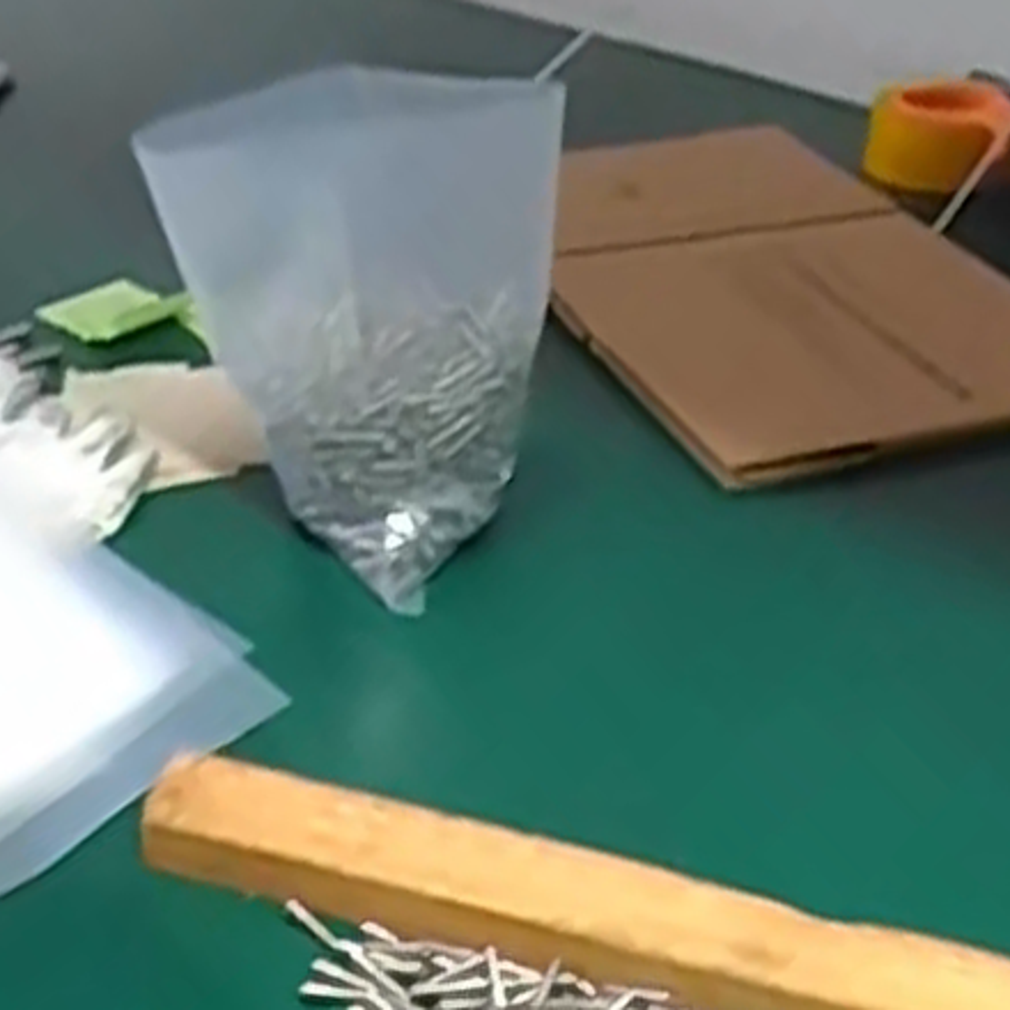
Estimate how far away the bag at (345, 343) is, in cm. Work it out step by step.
Opposite edges: (387, 69), (390, 610)
True size ≈ 24.0 cm
Size in the image = √((390 - 387)² + (610 - 69)²) = 541 px
Focal length ≈ 1640 px
Depth = focal length · true size / size in the image = 1640 · 24.0 / 541 = 72.8 cm
